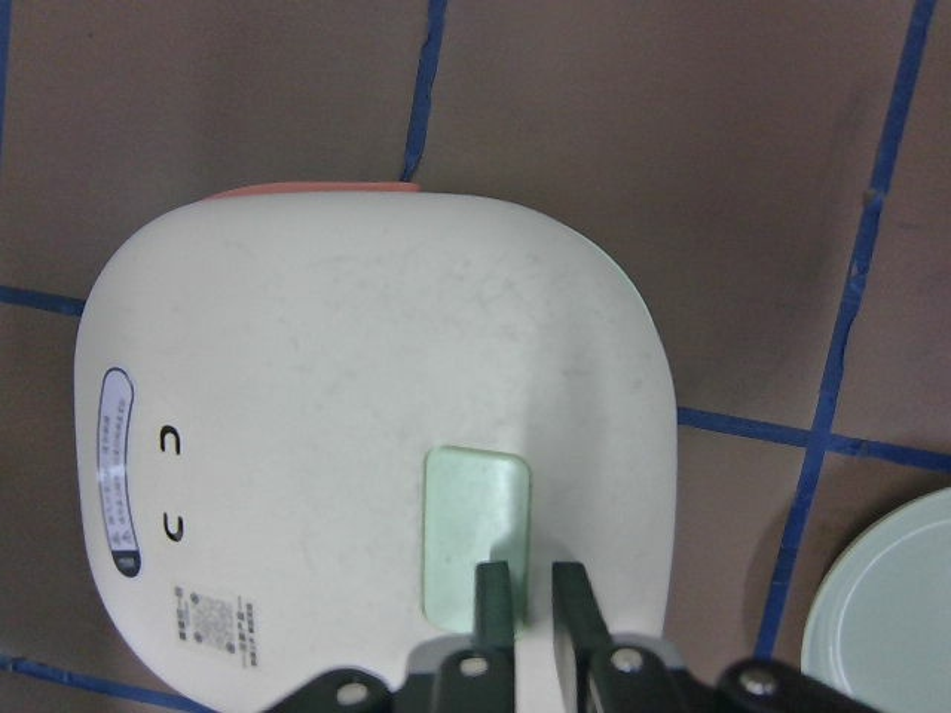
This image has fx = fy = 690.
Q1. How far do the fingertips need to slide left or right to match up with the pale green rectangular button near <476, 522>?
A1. 1.3 cm to the left

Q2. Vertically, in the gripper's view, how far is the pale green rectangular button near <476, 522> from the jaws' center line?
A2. 0.8 cm up

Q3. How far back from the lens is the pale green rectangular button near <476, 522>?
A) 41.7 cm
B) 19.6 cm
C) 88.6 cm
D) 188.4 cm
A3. B) 19.6 cm

